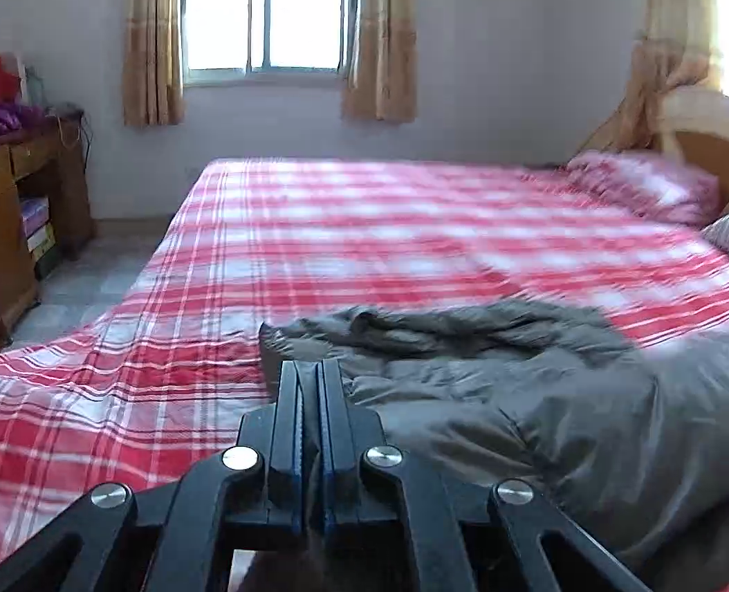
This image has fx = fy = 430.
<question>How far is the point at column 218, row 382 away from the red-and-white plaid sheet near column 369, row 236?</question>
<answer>~1.7 feet.</answer>
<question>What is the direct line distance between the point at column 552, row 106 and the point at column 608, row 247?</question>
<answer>~6.3 feet.</answer>
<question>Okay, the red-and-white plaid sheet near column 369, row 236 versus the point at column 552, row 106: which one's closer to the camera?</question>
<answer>The red-and-white plaid sheet near column 369, row 236.</answer>
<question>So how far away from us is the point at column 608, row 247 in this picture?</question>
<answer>~3.2 feet.</answer>
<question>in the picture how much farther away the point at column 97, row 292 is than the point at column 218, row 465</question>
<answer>~5.3 feet.</answer>
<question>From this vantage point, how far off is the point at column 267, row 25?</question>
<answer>~6.6 feet.</answer>
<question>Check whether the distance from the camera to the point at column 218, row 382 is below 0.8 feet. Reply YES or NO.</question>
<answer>NO.</answer>
